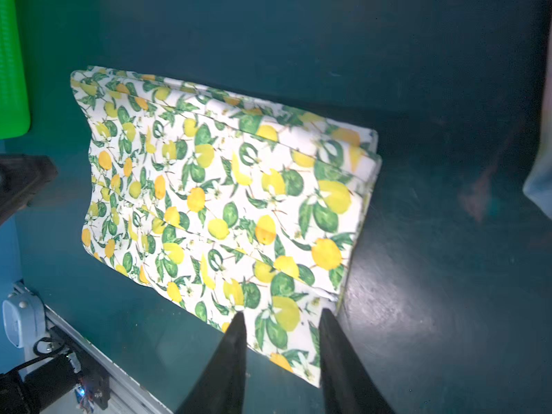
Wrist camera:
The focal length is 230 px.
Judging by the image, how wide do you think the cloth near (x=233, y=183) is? Around 204 mm
